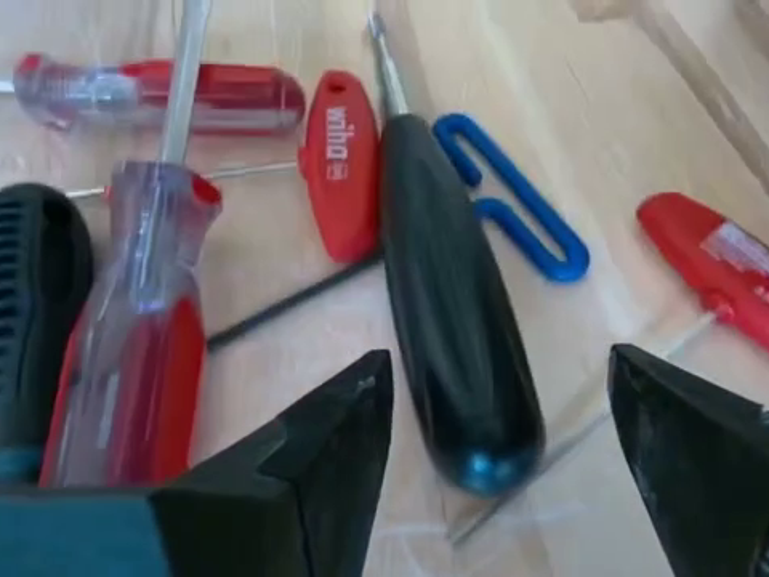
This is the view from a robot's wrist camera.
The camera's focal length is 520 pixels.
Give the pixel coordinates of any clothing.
This photo doesn't show any clothing.
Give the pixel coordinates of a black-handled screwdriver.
column 450, row 321
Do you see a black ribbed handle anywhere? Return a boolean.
true
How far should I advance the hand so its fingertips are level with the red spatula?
I can't find the red spatula in this picture.
